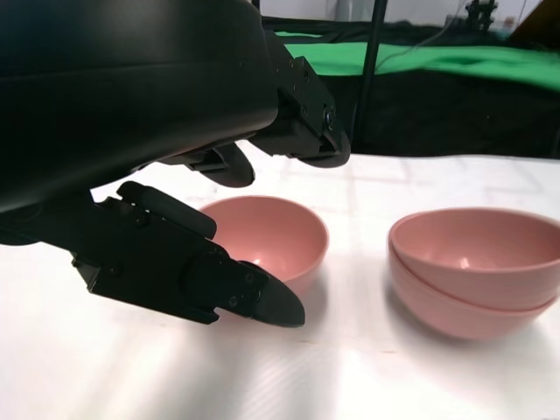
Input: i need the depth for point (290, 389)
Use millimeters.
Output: Point (290, 389) sits about 223 millimeters away.
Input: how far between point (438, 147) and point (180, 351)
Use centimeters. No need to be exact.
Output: My estimate is 72 centimeters.
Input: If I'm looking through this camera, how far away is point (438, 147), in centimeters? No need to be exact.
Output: 78 centimeters.
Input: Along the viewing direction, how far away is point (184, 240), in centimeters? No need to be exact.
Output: It's roughly 10 centimeters from the lens.
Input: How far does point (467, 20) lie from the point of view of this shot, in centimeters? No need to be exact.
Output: Somewhere near 115 centimeters.
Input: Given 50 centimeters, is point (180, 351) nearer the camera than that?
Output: Yes
